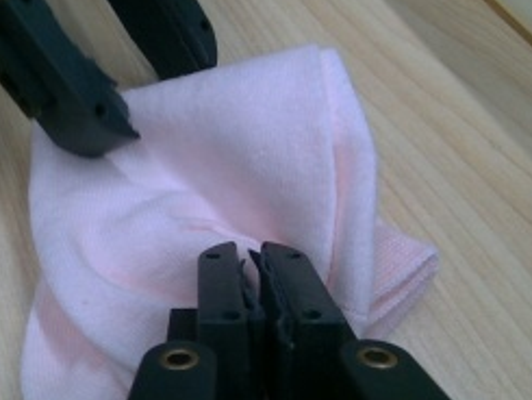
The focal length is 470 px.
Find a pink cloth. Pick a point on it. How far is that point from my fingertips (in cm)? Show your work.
Where the fingertips would meet: pixel (245, 277), depth ≈ 11.2 cm
Pink cloth: pixel (248, 170), depth ≈ 10.1 cm
Forward = object depth - fingertip depth = 10.1 - 11.2 = -1.1 cm
Right of the fingertips ≈ 0.0 cm
Down from the fingertips ≈ -2.3 cm
Distance = √(forward² + right² + down²) = √((-1.1)² + 0.0² + (-2.3)²) = 2.5 cm
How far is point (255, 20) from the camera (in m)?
0.171
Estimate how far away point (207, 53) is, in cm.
13.5
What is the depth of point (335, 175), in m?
0.097
